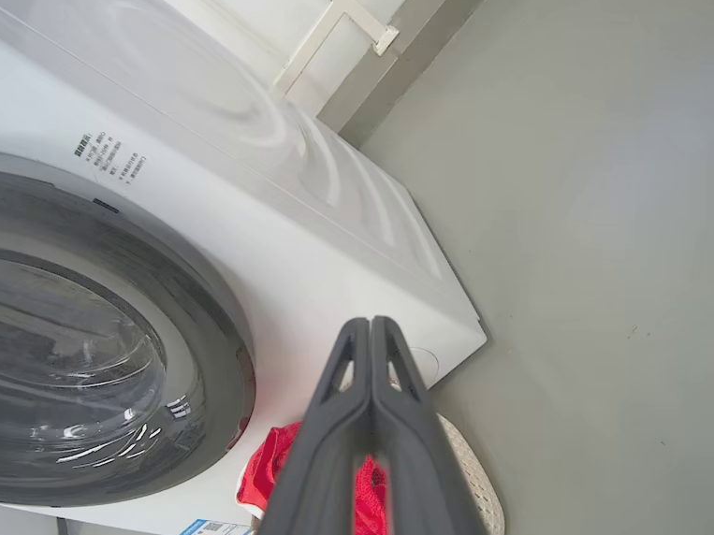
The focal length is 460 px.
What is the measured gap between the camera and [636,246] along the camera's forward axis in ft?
1.590

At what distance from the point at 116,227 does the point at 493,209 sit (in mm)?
530

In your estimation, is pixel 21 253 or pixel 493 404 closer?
pixel 21 253

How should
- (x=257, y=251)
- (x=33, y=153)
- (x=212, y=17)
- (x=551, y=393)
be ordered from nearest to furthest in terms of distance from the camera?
(x=33, y=153), (x=257, y=251), (x=551, y=393), (x=212, y=17)

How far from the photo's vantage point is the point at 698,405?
374 mm

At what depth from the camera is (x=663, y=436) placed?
384mm

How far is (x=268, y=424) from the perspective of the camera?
22.42 inches

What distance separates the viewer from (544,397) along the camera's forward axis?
48.9 cm

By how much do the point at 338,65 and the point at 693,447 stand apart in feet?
3.574

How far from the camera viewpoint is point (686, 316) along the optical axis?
16.30 inches

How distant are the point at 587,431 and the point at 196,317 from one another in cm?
38.1

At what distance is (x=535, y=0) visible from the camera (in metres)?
0.878

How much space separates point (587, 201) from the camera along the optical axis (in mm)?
563

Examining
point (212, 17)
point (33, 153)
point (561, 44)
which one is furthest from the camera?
point (212, 17)

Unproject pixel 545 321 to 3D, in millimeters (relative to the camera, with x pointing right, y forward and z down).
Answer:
(219, 530, 64)

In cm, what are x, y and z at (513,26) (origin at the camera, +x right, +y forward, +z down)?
(31.2, 89.2, -48.0)

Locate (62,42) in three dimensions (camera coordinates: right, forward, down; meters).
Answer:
(-0.228, 0.340, -0.174)

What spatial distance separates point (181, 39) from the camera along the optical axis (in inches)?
20.87

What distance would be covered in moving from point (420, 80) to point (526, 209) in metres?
0.581

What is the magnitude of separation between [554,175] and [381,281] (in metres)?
0.331

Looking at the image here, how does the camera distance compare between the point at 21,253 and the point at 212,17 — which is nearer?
the point at 21,253

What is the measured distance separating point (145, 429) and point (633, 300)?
54.1 centimetres
